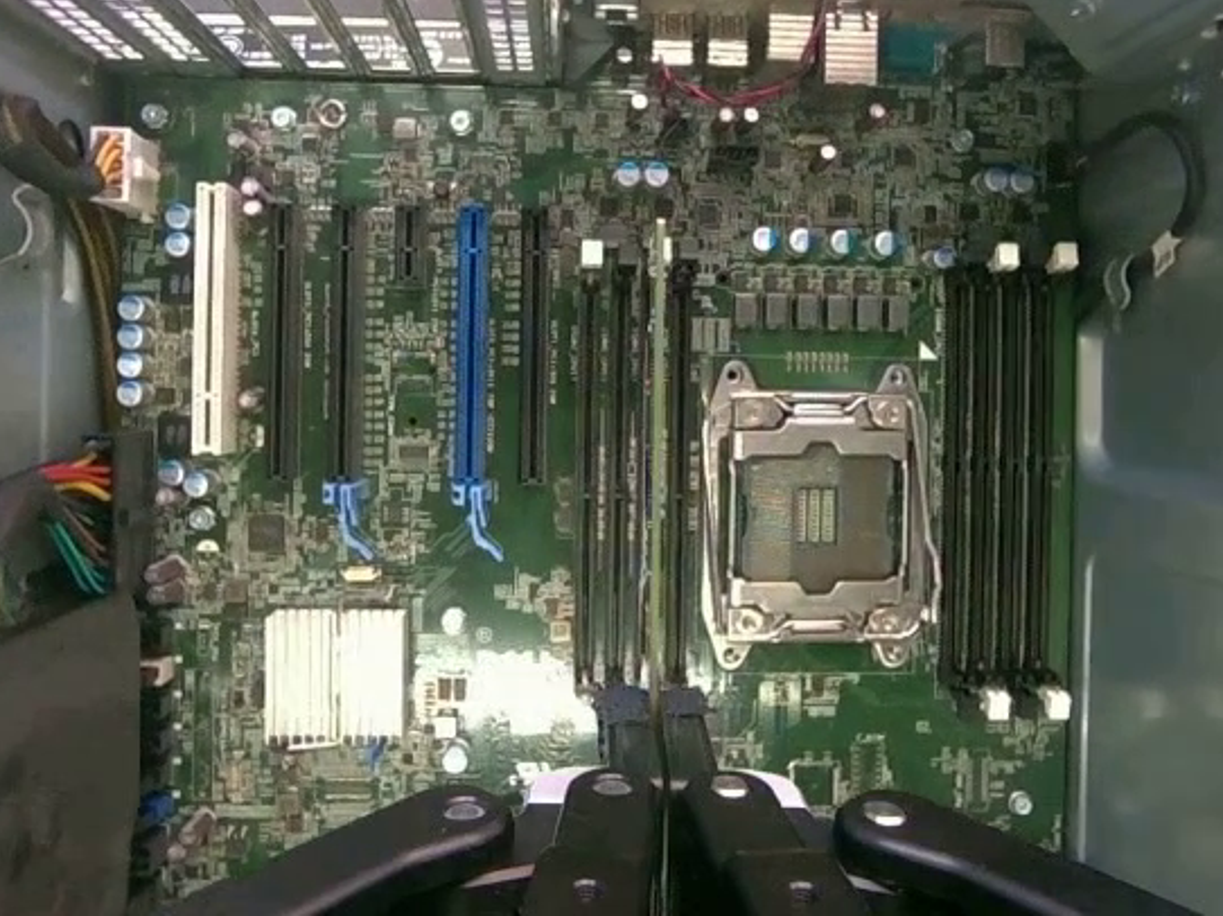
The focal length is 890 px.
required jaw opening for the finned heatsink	4.5 cm.
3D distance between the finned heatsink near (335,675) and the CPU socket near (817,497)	16.9 cm.
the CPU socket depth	29.9 cm.
